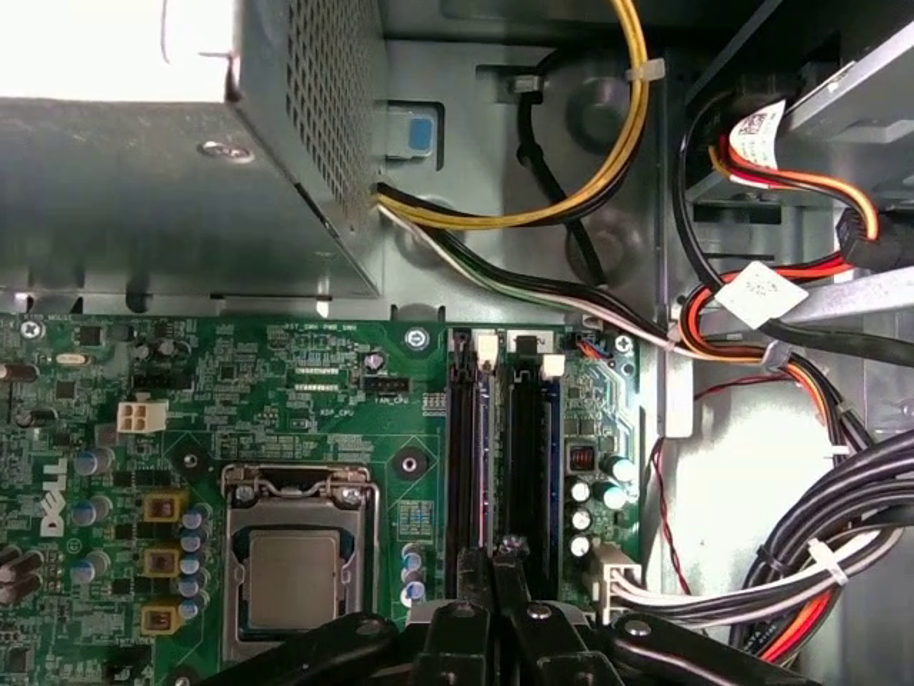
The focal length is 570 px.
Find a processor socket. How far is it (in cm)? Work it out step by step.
Position in the image: (293, 573)
Opposite edges: (226, 563), (377, 563)
Span in pixels = 377 - 226 = 151 px
Physical span ≈ 5.0 cm
Depth = focal length · physical span / span in pixels = 570 · 5.0 / 151 = 18.9 cm
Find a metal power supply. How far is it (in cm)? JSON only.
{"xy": [144, 187], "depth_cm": 8.5}
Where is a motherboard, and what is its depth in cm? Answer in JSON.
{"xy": [216, 388], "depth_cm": 19.6}
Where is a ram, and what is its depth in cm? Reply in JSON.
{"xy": [530, 429], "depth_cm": 18.7}
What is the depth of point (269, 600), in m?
0.187
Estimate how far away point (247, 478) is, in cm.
19.2
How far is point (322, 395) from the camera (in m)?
0.197
